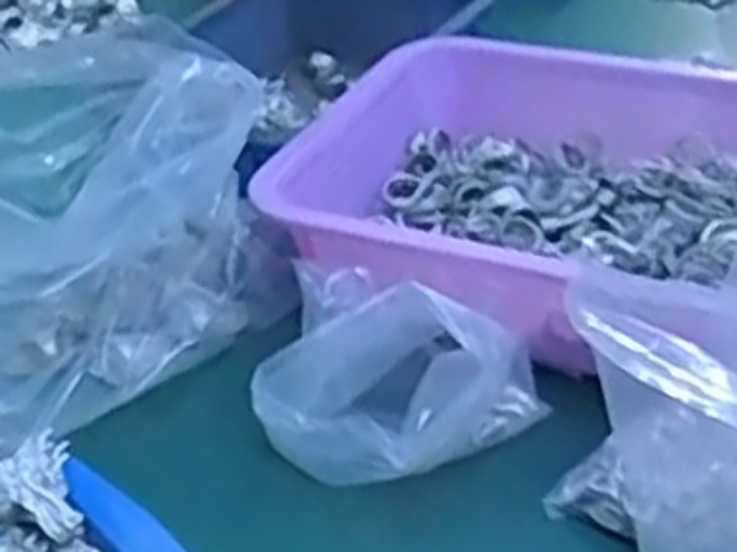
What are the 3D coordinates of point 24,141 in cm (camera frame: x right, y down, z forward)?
(-19.6, -7.7, 68.9)

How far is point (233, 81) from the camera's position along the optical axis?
2.088 ft

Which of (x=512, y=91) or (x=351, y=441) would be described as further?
(x=512, y=91)

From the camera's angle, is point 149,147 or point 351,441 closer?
point 351,441

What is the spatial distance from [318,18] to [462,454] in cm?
43.3

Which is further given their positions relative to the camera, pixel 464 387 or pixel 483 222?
pixel 483 222

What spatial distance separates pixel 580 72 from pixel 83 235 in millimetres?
301

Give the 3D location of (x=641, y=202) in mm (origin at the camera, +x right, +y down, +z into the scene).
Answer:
(148, -40, 669)

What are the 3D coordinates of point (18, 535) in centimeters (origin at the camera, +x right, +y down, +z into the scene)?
(-12.2, 9.1, 42.3)

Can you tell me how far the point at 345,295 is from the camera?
59.1cm

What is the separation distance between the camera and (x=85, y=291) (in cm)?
65.2

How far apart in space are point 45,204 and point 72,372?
13.8cm

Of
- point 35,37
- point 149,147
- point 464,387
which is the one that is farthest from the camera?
point 35,37

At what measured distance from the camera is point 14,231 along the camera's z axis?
582mm

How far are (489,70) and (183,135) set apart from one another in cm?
19.9

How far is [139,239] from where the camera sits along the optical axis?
633mm

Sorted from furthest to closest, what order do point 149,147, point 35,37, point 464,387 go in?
point 35,37, point 149,147, point 464,387

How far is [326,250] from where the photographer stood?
0.603 metres

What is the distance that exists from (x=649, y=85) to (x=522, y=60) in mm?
77

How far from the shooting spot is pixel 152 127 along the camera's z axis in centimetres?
61.7

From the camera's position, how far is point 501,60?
725mm

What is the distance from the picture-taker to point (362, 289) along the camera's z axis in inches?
23.15

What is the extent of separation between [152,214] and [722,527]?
320 mm
